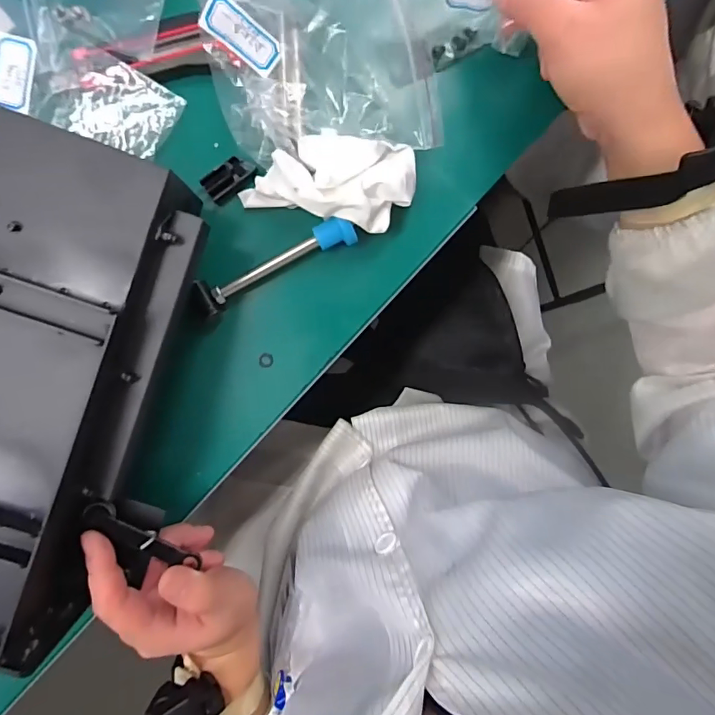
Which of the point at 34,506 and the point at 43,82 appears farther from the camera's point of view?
the point at 43,82

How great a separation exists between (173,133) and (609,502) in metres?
0.39

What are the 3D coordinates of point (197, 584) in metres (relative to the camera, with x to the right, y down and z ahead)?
(-0.106, 0.150, 0.317)

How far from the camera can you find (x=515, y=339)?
1.782 ft

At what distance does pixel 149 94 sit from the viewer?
35.1 centimetres

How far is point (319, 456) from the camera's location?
0.50m

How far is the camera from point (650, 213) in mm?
338

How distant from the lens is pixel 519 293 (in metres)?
0.59

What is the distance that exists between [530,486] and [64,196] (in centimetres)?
42.7

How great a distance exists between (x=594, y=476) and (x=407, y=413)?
0.635 ft

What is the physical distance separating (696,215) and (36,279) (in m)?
0.42

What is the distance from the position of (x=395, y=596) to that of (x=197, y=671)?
202 mm

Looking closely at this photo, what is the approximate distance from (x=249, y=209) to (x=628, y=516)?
1.087 ft

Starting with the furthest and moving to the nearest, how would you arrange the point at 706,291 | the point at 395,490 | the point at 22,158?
the point at 395,490 > the point at 706,291 > the point at 22,158

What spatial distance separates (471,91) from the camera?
1.323ft

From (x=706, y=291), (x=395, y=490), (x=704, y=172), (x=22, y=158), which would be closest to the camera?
(x=22, y=158)

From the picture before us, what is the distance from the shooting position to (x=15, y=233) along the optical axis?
0.27m

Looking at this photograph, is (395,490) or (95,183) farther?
(395,490)

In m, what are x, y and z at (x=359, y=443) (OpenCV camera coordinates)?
(0.002, 0.091, 0.511)

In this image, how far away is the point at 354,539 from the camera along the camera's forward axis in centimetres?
40.6

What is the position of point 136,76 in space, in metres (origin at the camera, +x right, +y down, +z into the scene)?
(-0.160, -0.203, 0.347)

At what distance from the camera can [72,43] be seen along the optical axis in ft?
1.12

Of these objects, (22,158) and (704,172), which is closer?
(22,158)
